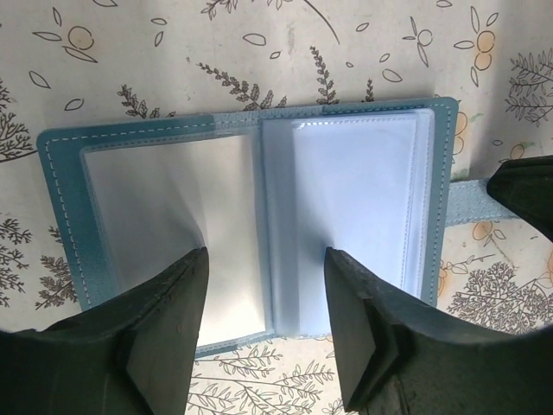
**How far should I advance the hand so its fingertips are level with the card holder near x=272, y=185 in inches? Format: JSON**
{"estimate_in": 0.8}

